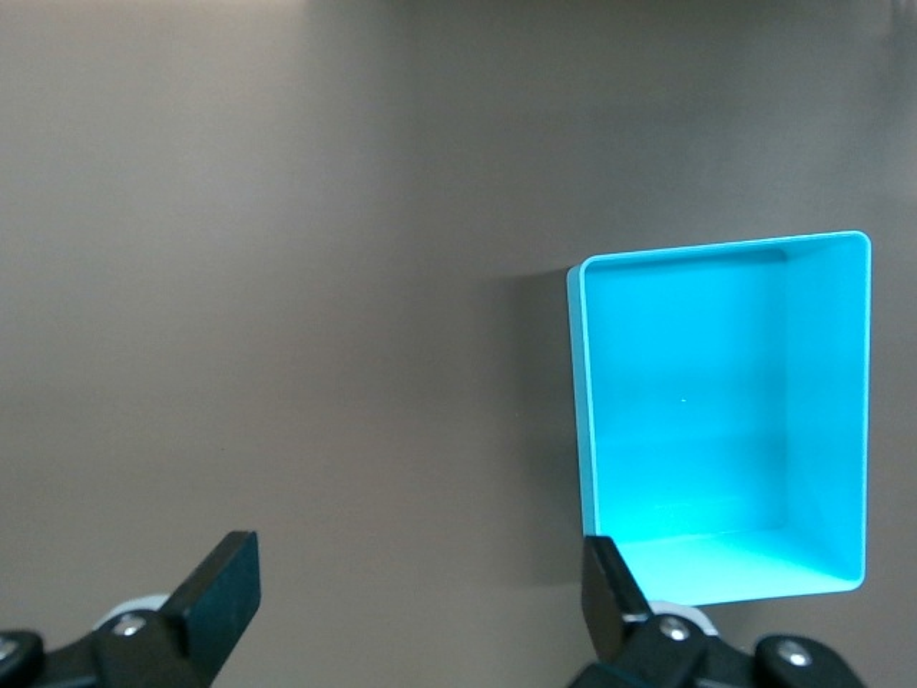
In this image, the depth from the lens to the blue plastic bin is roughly 56.6cm.
